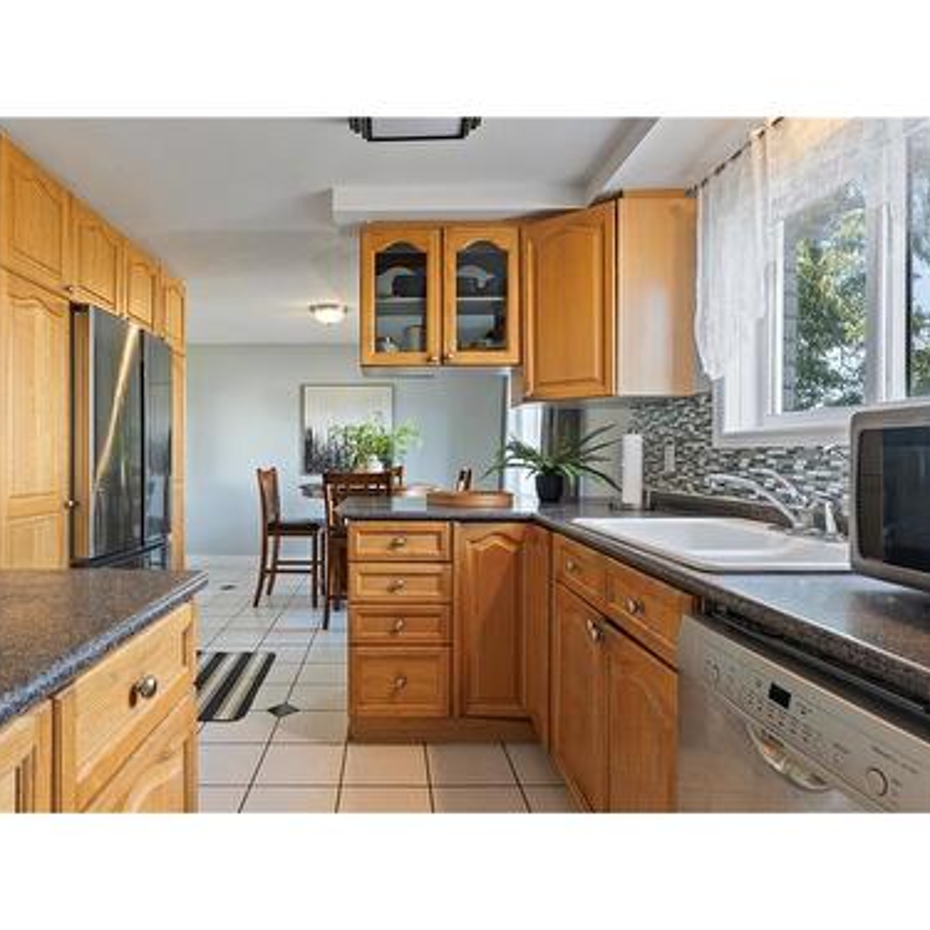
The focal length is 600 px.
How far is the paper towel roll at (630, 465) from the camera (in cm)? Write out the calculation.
Endpoints: (632, 432), (632, 508)
True span ≈ 31.3 cm
Apparent span = 508 − 432 = 76 px
Depth = focal length × true span / apparent span = 600 × 31.3 / 76 = 247.1 cm
